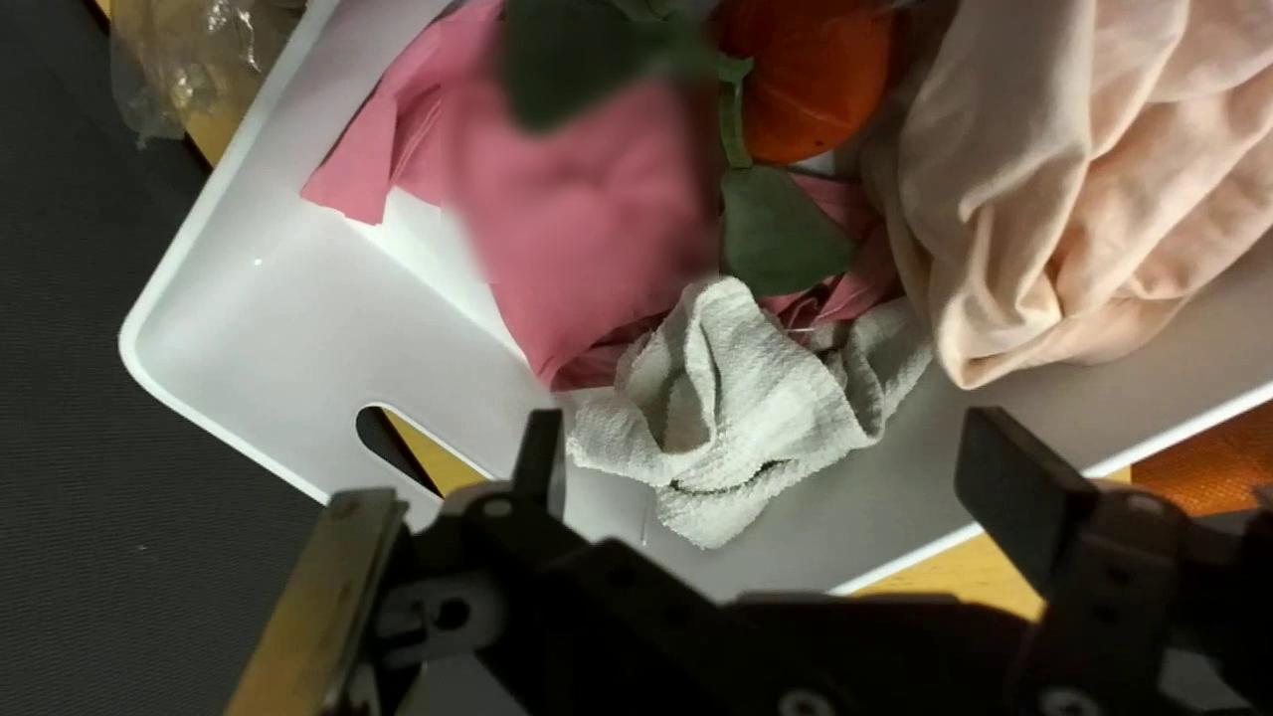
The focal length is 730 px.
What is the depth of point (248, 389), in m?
0.32
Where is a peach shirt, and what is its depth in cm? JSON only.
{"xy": [1095, 200], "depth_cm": 22.6}
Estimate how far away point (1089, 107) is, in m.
0.20
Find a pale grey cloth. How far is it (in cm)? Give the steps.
Position in the image: (745, 397)
Edge pixels: (669, 316), (822, 469)
Apparent size = √((822 − 669)² + (469 − 316)²) = 216 px
Actual size ≈ 10.1 cm
Distance = focal length × actual size / apparent size = 730 × 10.1 / 216 = 34.1 cm
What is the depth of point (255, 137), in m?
0.22
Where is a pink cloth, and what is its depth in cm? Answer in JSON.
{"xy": [586, 200], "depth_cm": 36.8}
